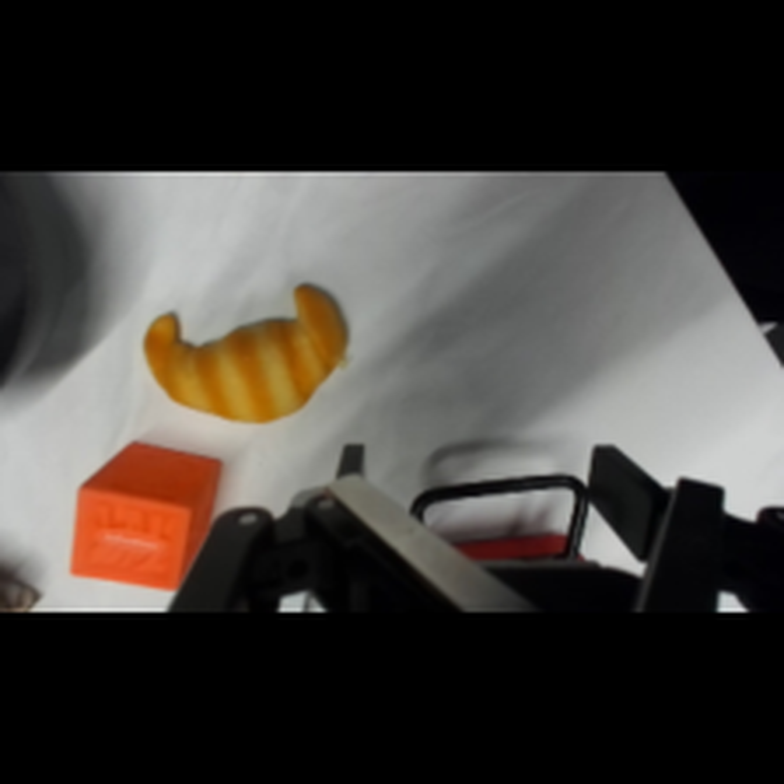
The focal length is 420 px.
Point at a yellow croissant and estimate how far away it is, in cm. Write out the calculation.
Location: (250, 362)
Endpoints: (154, 381), (346, 341)
Size in pixels = sqrt((346 - 154)^2 + (381 - 341)^2) = 196 px
Actual size ≈ 10.6 cm
Distance from the camera = focal length * actual size / size in pixels = 420 * 10.6 / 196 = 22.7 cm
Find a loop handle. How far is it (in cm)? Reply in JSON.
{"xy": [509, 505], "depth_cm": 28.9}
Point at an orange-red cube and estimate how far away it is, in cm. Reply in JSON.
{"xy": [148, 512], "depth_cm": 21.6}
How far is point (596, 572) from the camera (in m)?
0.085
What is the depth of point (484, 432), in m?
0.270
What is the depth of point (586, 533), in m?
0.303
